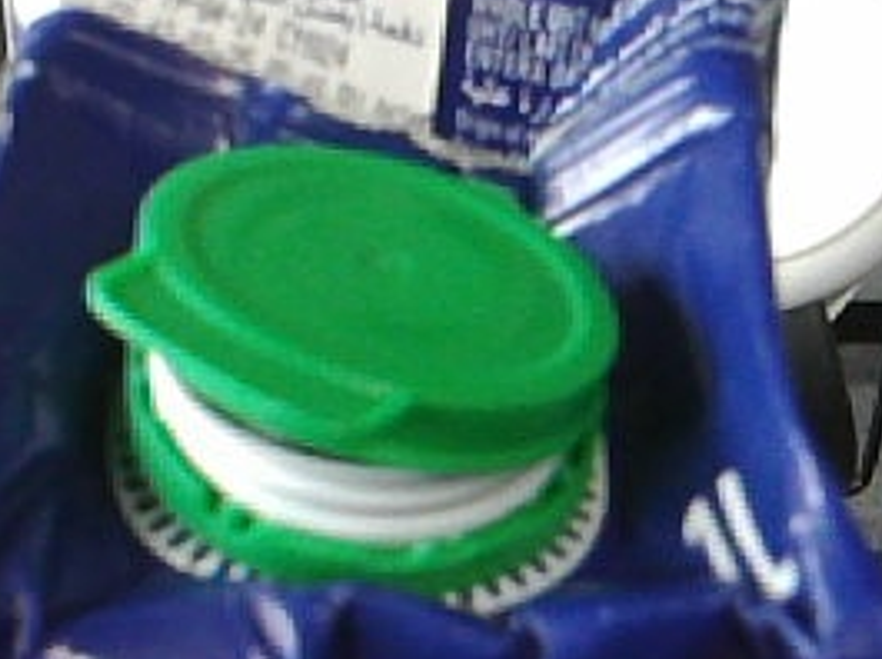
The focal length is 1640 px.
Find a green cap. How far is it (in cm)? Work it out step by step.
Location: (367, 307)
Edge pixels: (130, 253), (607, 363)
Span in the image = sqrt((607 - 130)**2 + (363 - 253)**2) = 490 px
Actual span ~ 2.9 cm
Depth = focal length * actual span / span in the image = 1640 * 2.9 / 490 = 9.7 cm
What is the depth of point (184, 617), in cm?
9.2
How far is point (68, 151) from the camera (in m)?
0.11
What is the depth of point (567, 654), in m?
0.09
